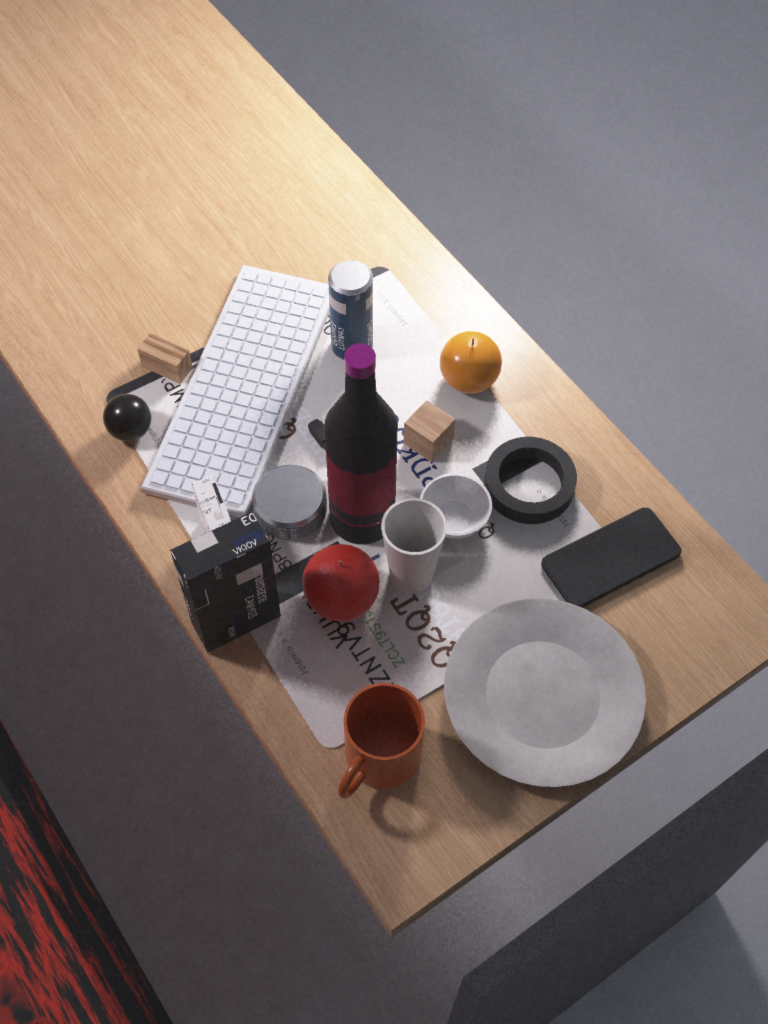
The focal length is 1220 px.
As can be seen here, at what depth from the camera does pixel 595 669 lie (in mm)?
1321

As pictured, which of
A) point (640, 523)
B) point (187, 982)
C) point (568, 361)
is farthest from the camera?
point (568, 361)

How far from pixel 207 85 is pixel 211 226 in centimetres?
28.0

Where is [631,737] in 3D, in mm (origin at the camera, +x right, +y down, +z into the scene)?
(257, 234, 1270)

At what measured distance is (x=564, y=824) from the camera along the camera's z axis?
6.784 feet

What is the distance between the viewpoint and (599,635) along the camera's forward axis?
133.2cm

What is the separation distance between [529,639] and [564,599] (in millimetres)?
66

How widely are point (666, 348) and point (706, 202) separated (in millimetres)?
446

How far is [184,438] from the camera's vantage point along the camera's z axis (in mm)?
1458

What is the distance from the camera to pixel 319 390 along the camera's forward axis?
1.514 meters

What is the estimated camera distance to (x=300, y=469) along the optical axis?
1.413 m

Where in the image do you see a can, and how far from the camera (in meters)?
(350, 306), 1.442 meters

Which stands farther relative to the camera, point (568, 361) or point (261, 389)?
point (568, 361)

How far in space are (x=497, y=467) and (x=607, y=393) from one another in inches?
45.71

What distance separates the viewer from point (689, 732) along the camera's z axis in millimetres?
2153

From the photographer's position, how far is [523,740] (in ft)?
4.203

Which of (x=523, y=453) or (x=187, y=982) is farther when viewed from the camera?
(x=187, y=982)

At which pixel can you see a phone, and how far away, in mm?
(611, 557), 1388 mm

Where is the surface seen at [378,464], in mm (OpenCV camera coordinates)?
(-6, -49, 1266)
